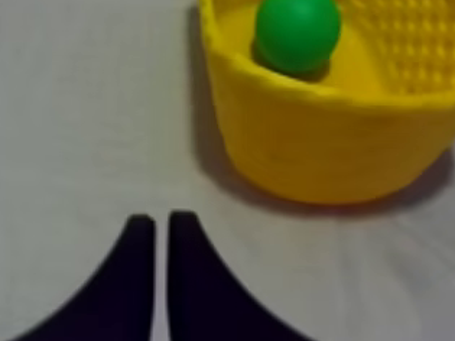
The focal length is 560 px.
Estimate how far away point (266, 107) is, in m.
0.259
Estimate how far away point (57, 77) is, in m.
0.374
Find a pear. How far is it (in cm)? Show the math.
Position in the image: (296, 25)
Endpoints: (256, 14), (337, 41)
Apparent size = sqrt((337 - 256)^2 + (41 - 14)^2) = 85 px
Actual size: about 5.8 cm
Distance from the camera = focal length * actual size / apparent size = 560 * 5.8 / 85 = 38.2 cm
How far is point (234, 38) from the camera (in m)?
0.415
